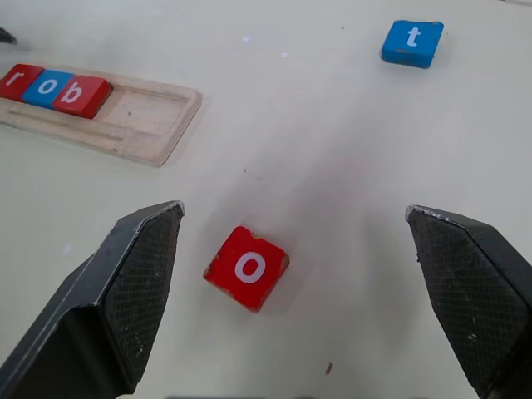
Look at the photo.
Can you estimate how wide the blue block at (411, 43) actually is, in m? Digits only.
0.029

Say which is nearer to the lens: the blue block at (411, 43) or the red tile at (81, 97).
blue block

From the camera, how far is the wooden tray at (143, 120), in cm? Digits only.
22.4

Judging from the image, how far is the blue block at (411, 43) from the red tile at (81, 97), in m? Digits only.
0.217

